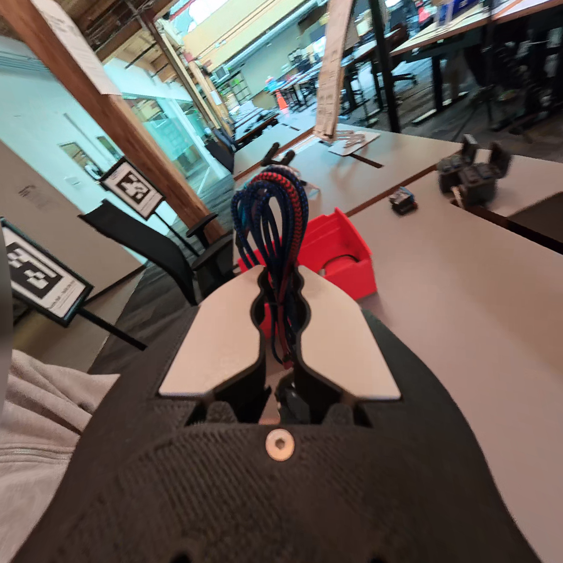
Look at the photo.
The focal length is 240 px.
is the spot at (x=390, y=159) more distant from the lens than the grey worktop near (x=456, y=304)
yes
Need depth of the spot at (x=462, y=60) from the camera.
89.5in
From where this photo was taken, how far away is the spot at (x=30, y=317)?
164.5in
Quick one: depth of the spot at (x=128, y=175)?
55.8in
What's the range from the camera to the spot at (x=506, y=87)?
74.3in
